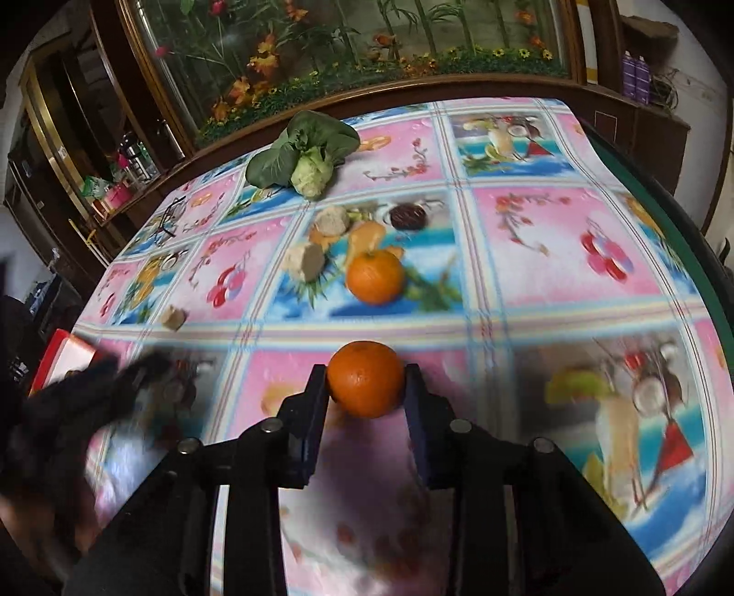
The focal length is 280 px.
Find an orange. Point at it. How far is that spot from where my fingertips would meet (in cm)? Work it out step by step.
Where the fingertips would meet: pixel (366, 380), depth ≈ 12.9 cm
Orange: pixel (365, 375), depth ≈ 9.4 cm
Forward = object depth - fingertip depth = 9.4 - 12.9 = -3.5 cm
Right of the fingertips ≈ 0.0 cm
Down from the fingertips ≈ -1.2 cm
Straight-line distance = √(forward² + right² + down²) = √((-3.5)² + 0.0² + (-1.2)²) = 3.7 cm
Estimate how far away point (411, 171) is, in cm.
24.9
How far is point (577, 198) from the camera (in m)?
0.169
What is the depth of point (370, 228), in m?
0.203
